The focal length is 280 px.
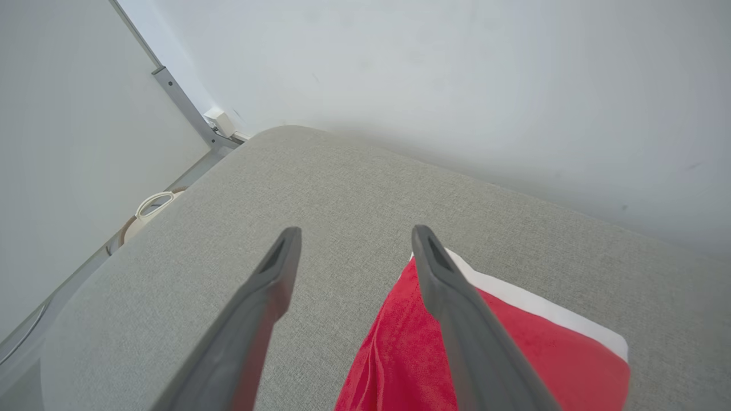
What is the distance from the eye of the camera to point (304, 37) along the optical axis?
0.486 metres

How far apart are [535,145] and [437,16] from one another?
21.0 centimetres

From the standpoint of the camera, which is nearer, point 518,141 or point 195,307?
point 195,307

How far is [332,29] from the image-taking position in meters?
0.440

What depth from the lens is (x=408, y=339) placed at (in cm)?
17.0

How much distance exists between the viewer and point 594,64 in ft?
0.904

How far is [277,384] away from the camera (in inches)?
8.79

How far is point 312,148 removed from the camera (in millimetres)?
421

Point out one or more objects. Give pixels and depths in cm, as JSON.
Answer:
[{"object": "garment", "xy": [567, 358], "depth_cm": 15.4}]

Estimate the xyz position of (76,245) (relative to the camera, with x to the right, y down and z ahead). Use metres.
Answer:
(-0.832, 0.055, 0.772)

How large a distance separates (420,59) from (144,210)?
3.088 feet

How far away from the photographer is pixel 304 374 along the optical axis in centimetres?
22.2

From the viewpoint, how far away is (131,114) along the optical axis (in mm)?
775

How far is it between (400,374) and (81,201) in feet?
3.342

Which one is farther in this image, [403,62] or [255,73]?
[255,73]

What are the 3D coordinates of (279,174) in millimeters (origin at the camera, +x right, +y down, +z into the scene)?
(-121, -74, 395)

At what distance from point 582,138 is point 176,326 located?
51.0 cm
